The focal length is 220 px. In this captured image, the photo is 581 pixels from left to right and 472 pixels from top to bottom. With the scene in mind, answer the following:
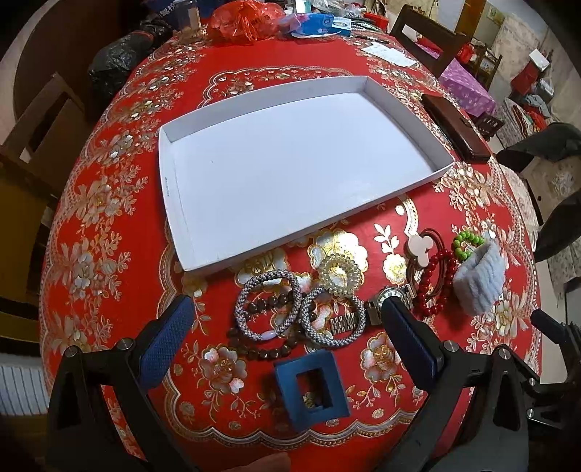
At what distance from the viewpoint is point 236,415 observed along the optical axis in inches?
6.02

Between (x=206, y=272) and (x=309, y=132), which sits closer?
(x=206, y=272)

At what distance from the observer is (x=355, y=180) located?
239 millimetres

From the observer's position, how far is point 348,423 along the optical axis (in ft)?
0.491

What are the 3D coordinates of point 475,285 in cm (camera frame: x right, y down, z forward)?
(18.3, 4.6, 15.6)

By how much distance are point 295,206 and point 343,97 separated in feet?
0.733

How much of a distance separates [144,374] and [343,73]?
49.6 centimetres

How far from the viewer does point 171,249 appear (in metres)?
0.210

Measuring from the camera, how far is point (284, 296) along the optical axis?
191 mm

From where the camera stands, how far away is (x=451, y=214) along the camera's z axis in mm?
230

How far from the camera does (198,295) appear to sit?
0.637 ft

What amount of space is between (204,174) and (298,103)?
17.6 cm

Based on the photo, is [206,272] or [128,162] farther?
[128,162]

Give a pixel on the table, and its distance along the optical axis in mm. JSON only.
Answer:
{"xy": [108, 232], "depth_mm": 216}

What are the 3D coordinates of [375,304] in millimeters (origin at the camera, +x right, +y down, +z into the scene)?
(79, 59, 183)

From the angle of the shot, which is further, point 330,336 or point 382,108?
point 382,108

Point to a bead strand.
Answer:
(268, 352)

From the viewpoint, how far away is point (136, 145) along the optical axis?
0.269m

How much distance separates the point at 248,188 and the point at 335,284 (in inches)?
5.24
